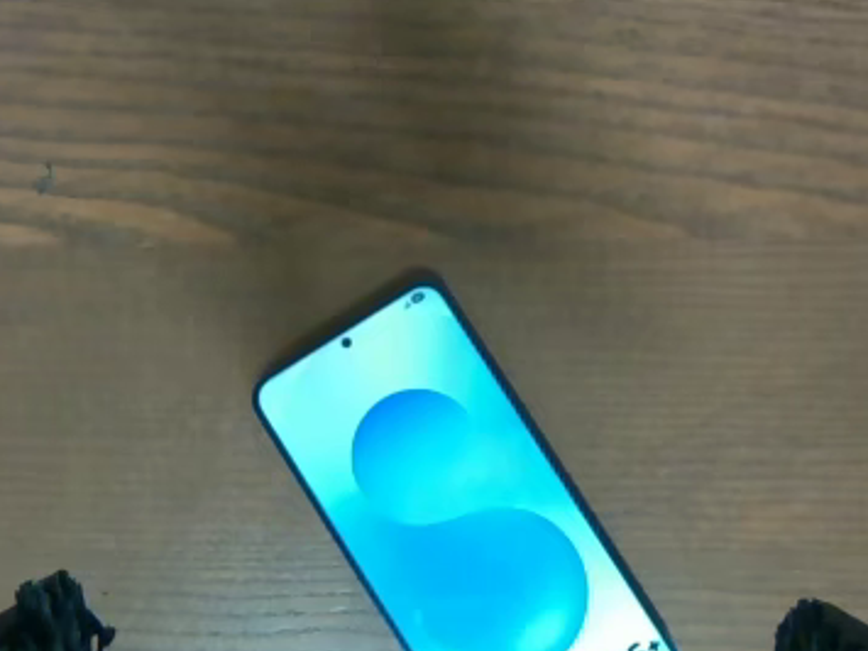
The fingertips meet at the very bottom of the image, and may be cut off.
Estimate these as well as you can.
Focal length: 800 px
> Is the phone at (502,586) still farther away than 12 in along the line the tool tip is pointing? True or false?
false
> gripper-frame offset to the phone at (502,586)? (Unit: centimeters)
It's 2.3 cm right, 10.6 cm down and 13.0 cm forward.
